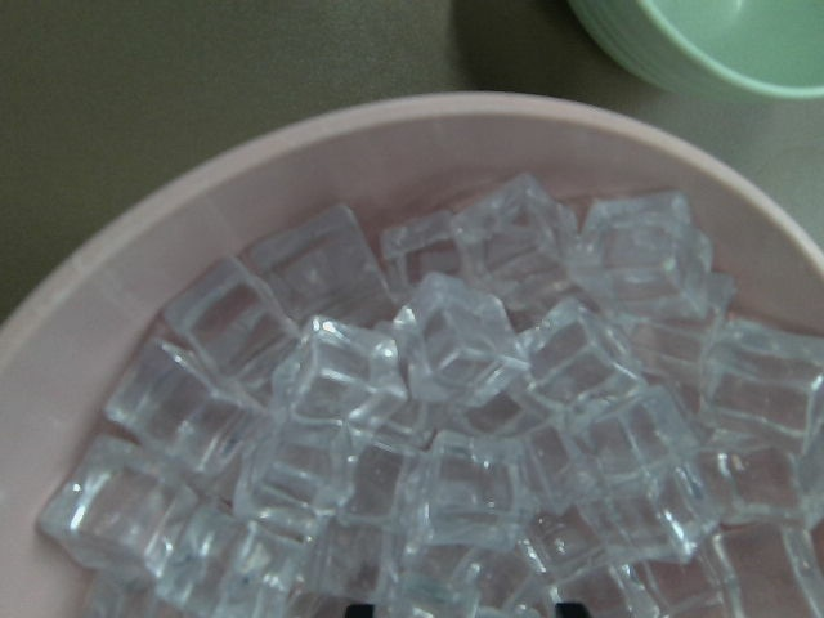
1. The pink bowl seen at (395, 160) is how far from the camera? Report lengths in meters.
I'd estimate 0.114 meters.
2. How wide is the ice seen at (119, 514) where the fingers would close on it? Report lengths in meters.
Around 0.028 meters across.
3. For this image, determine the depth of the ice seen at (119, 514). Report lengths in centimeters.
Depth: 12.9 centimeters.
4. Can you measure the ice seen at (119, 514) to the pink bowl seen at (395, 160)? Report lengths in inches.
~3.8 inches
